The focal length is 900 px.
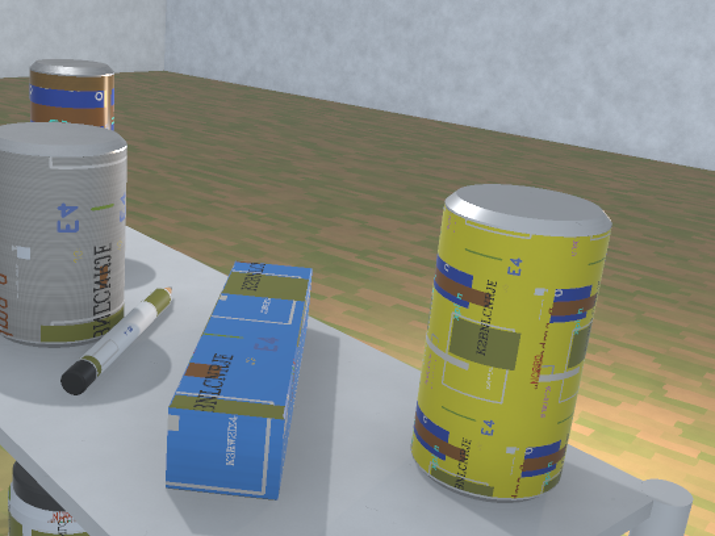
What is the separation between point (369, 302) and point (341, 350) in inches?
36.69

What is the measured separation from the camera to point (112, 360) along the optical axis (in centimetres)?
45.3

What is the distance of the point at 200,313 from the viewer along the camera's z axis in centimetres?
54.2

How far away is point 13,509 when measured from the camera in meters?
0.59

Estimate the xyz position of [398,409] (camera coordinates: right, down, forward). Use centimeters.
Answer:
(2.1, 7.0, 44.8)

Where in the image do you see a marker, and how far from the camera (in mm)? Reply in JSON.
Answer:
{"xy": [115, 342], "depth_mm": 460}

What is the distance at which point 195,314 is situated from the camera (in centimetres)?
53.9

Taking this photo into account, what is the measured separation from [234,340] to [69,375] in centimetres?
8.3

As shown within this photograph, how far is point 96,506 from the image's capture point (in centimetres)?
34.0

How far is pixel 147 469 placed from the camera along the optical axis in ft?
1.21

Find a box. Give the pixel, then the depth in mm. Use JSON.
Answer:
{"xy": [241, 386], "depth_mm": 368}

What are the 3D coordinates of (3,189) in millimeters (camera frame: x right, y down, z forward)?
(-179, -40, 444)

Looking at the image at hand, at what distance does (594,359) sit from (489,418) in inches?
39.35

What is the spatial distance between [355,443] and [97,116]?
28.5cm

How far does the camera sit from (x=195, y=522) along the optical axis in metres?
0.34

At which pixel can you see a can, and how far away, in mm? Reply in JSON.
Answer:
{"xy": [54, 231], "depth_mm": 449}

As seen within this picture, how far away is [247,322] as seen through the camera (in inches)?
17.14
